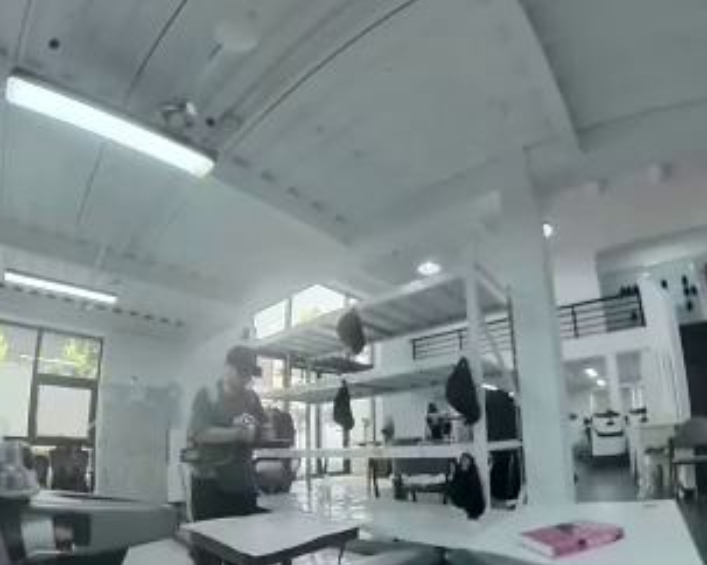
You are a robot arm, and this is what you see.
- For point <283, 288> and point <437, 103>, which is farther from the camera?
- point <283, 288>
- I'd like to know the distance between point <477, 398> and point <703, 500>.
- 301 cm
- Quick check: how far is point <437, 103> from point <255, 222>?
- 183 cm
